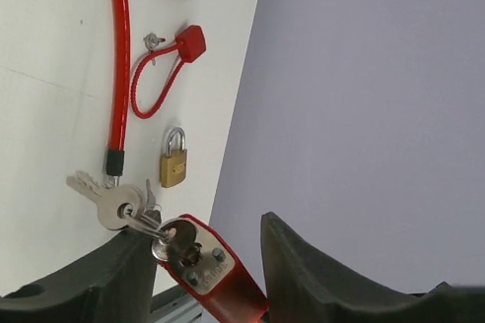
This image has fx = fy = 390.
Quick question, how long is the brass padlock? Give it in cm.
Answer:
7.2
